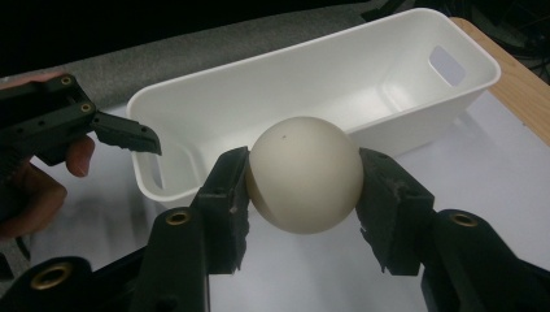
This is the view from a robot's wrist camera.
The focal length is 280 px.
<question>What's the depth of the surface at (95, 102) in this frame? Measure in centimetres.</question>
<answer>112.8 cm</answer>
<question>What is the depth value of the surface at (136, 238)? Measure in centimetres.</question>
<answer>25.2 cm</answer>
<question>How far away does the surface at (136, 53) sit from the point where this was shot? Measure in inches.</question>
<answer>48.6 in</answer>
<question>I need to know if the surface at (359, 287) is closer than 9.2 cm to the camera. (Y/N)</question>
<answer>N</answer>
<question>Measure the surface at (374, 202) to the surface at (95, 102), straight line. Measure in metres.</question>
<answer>1.307 m</answer>
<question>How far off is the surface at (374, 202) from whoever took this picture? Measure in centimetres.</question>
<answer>8.4 cm</answer>
